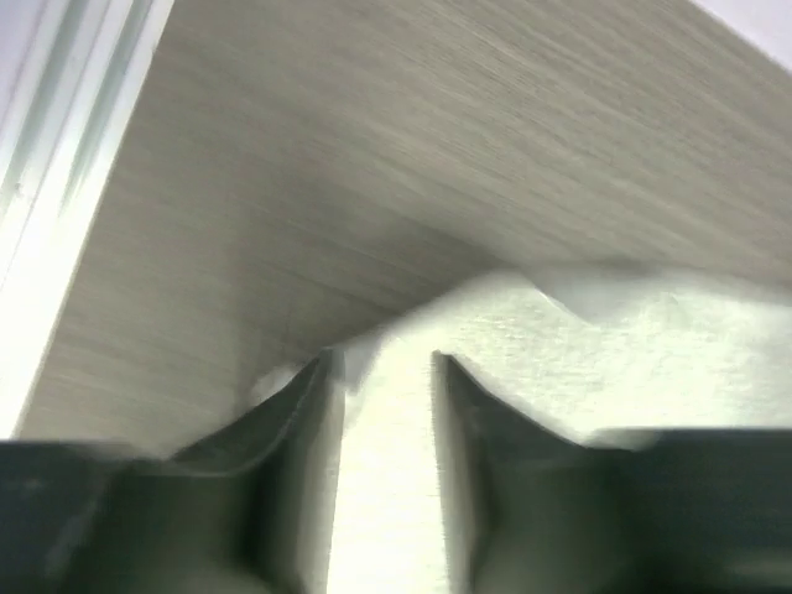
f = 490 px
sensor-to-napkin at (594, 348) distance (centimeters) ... 32.5
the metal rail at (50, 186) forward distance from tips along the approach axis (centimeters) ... 12.1
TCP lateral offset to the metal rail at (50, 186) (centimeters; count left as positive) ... +17.3
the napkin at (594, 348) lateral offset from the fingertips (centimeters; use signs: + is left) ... -13.7
